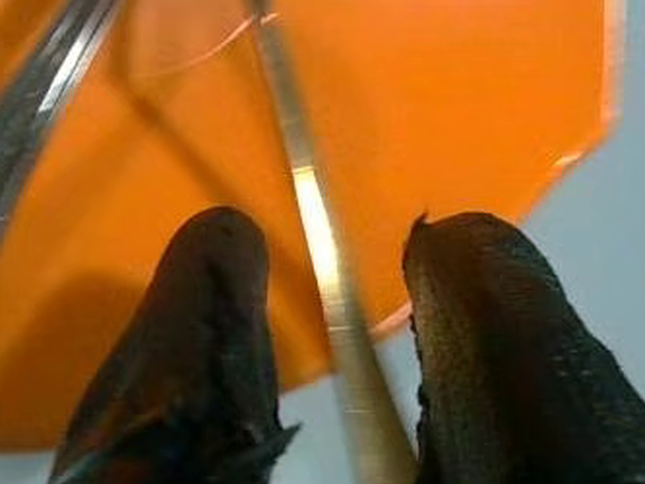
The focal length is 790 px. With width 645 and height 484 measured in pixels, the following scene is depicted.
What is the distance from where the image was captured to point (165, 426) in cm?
6.4

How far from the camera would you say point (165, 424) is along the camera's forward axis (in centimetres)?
6.4

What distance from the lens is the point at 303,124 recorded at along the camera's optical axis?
0.131 metres

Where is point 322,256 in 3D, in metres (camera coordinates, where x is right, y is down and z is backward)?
(0.000, 0.002, -0.111)

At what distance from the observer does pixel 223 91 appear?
150 millimetres

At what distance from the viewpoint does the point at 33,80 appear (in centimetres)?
10.5

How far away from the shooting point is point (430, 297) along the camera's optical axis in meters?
0.086

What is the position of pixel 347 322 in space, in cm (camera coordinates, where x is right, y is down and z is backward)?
(0.3, 1.1, -10.5)

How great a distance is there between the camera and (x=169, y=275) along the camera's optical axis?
0.264 ft

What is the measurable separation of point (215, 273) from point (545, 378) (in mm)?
34

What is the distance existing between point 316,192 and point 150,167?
3.3cm

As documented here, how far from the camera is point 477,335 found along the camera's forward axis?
0.243 ft

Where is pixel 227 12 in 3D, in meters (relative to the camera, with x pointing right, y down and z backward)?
(-0.019, -0.046, -0.153)

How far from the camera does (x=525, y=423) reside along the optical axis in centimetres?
6.4
